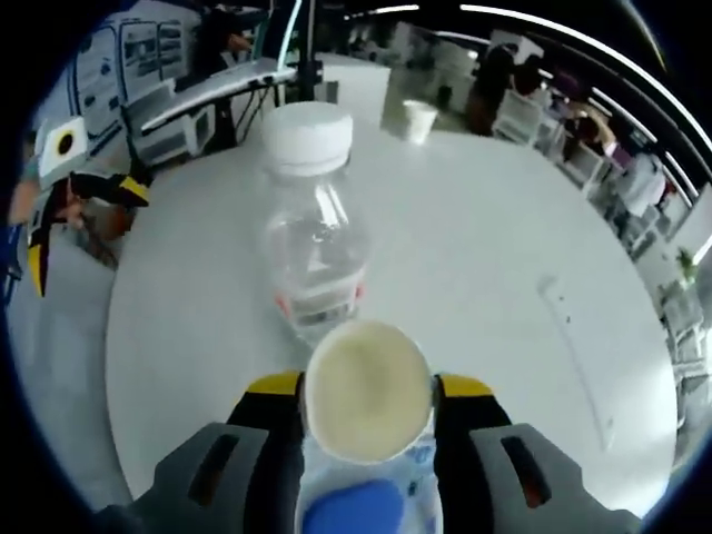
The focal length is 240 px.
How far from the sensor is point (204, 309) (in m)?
0.20

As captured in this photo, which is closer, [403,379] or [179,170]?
[403,379]

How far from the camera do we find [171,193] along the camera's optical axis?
289 mm

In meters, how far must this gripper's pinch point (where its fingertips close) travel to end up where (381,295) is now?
0.11

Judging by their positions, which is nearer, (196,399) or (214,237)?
(196,399)

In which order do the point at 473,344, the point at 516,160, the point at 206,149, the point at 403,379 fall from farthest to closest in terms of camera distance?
the point at 206,149
the point at 516,160
the point at 473,344
the point at 403,379

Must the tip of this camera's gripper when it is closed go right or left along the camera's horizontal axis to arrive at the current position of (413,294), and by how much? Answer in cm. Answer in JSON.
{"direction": "right", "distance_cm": 3.6}

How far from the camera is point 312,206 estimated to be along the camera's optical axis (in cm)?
8.1

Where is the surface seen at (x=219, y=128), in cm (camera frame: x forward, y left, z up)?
(122.5, 105.9, 103.3)

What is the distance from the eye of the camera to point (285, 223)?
0.09 meters

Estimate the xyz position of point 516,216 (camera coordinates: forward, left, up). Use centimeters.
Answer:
(34.4, -26.2, 9.6)

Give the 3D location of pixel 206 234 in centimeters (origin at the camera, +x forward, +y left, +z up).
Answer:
(24.7, 20.3, 4.7)

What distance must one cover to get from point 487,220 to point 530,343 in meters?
0.19

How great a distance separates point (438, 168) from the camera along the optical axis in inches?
15.27

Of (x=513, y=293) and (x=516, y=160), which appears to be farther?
(x=516, y=160)

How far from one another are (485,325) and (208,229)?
349 mm

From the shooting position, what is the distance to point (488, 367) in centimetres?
19.7

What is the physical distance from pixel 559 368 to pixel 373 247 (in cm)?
27.7

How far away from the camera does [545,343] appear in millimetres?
216

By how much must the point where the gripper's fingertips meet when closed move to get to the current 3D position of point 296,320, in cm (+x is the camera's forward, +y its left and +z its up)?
(0.3, 5.2, 2.7)

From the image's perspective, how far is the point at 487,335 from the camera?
0.22 meters

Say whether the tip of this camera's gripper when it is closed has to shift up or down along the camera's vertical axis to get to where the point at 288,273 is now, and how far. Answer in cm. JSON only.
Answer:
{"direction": "up", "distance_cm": 5.5}

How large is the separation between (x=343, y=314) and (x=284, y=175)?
88 mm

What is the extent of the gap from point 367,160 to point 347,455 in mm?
396

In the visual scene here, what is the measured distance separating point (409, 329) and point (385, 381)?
4.59 inches

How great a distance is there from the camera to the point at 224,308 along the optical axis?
7.86 inches

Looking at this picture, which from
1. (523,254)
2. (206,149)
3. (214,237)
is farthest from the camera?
(206,149)
